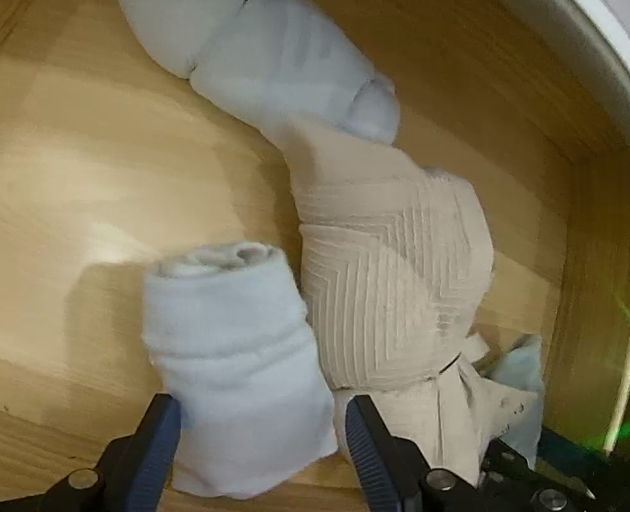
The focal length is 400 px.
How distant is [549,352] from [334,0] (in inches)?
11.08

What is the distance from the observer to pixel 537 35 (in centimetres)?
18.5

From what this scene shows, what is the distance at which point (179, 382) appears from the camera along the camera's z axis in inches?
4.35

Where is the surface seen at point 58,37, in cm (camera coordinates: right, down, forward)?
(-11.7, -11.1, 13.9)

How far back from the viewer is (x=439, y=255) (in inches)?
5.38

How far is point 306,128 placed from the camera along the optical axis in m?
0.135

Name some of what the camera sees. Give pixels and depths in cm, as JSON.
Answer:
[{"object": "rolled white garment", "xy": [236, 368], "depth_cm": 11.3}, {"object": "beige ribbed bra", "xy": [390, 277], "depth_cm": 13.5}]

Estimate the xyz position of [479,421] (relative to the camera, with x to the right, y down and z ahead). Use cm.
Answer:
(7.9, 7.4, 16.2)

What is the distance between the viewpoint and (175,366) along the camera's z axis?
11.0 centimetres

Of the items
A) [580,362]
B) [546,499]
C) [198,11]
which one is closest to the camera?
[546,499]

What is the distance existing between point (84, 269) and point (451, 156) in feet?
0.676

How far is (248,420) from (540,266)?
0.786 ft

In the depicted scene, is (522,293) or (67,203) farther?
(522,293)

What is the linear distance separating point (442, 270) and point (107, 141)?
146mm

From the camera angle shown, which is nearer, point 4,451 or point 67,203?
point 4,451

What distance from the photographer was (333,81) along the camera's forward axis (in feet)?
0.435

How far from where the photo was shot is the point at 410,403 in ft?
0.464

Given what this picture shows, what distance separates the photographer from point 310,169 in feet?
0.449
